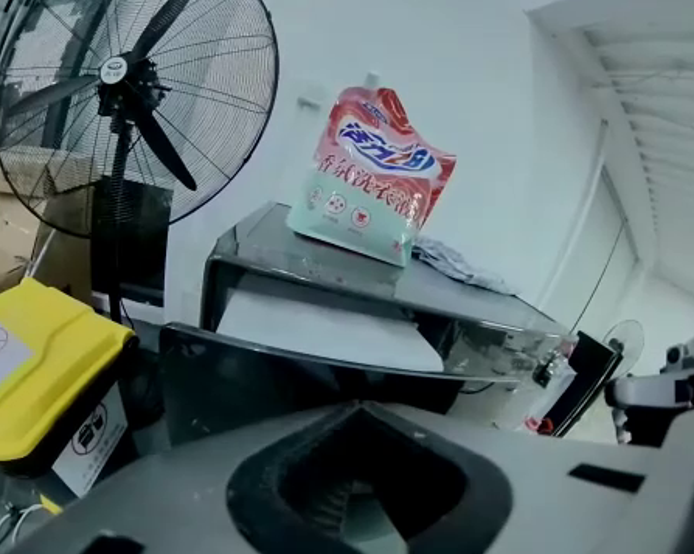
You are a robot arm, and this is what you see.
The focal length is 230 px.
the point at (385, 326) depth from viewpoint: 18.7 centimetres
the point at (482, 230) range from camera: 105.9 centimetres
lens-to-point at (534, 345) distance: 25.4 centimetres
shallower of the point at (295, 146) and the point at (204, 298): the point at (204, 298)
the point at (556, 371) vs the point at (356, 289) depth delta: 11.8 centimetres
